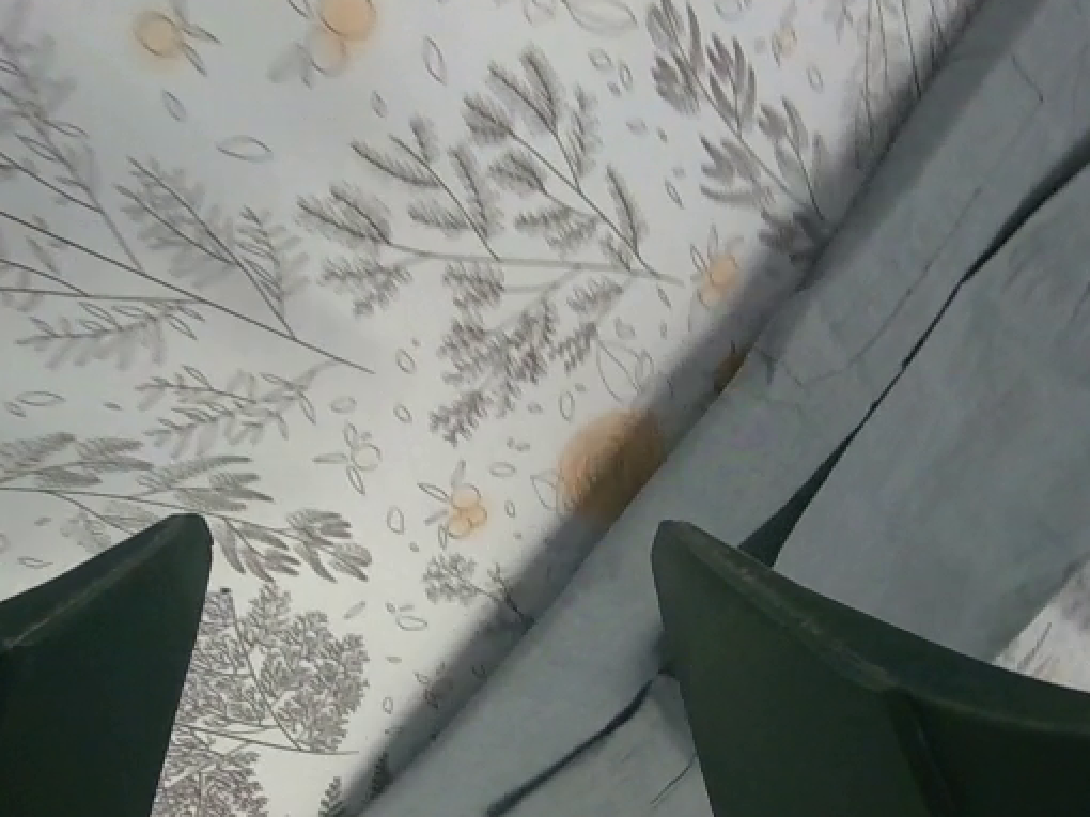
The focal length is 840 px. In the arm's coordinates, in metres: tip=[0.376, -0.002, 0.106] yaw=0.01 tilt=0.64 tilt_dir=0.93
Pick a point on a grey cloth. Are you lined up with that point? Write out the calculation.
Grey cloth: pixel (1024, 99)
Going straight down, the gripper lands at: (298, 391)
Offset right in the picture: about 0.236 m
Offset up in the picture: about 0.073 m
Picture right, in the arm's axes = (cos(yaw), sin(yaw)) = (cos(0.01), sin(0.01)) = (1.000, 0.010)
Picture up, in the arm's axes = (-sin(yaw), cos(yaw)) = (-0.010, 1.000)
Move = offset right * picture right + offset up * picture up = 0.236 * (1.000, 0.010) + 0.073 * (-0.010, 1.000) = (0.235, 0.075) m
Target = tip + move = (0.376, -0.002) + (0.235, 0.075) = (0.611, 0.073) m
Length of the move = sqrt(0.235^2 + 0.075^2) = 0.247 m
Lined up (within 0.02 m)? 0.247 >= 0.02, so no
